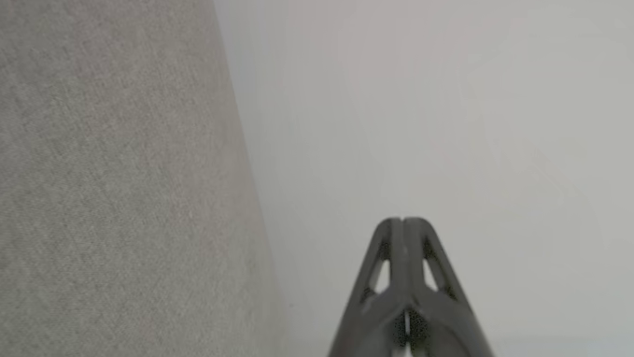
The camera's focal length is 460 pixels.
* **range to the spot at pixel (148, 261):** 27.1 centimetres
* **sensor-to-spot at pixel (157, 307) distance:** 27.8 centimetres
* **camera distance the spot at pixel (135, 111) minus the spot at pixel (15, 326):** 7.0 centimetres
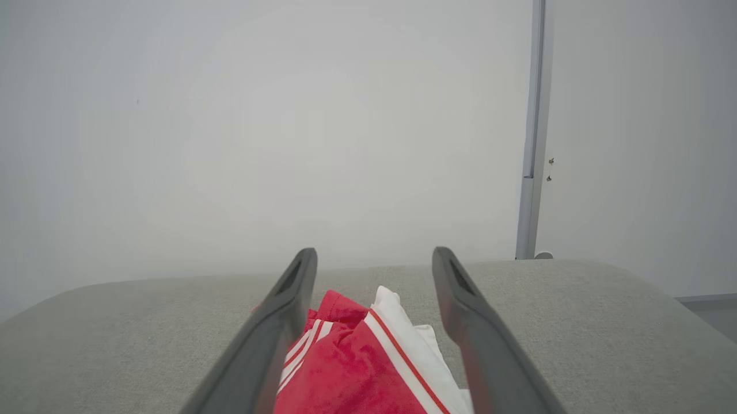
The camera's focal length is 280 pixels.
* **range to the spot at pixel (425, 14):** 49.2 centimetres
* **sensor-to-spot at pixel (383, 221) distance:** 62.6 centimetres
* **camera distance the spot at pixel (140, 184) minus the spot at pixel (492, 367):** 57.4 centimetres
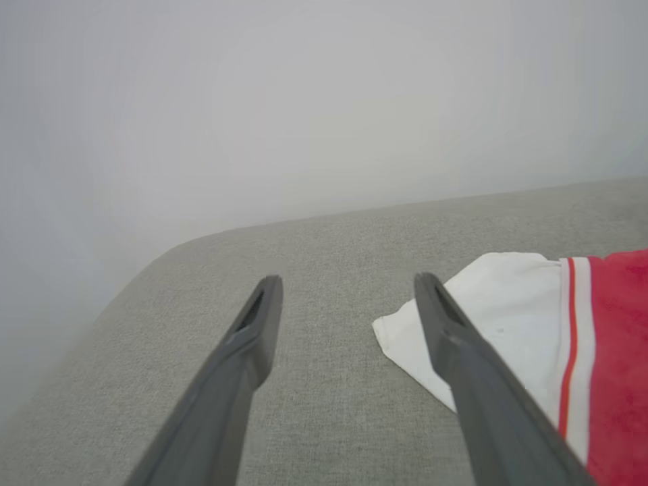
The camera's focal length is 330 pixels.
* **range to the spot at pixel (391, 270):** 30.2 centimetres
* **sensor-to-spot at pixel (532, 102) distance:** 46.9 centimetres
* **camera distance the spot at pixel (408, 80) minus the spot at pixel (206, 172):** -13.1 centimetres
